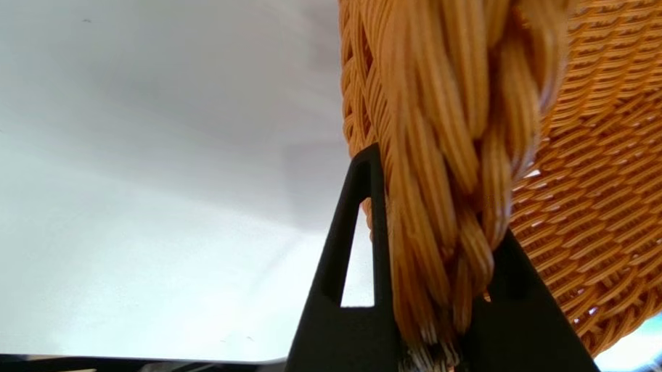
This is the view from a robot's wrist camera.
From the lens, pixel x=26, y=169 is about 191 millimeters away.
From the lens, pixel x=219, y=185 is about 227 millimeters away.
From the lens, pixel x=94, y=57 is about 171 millimeters away.
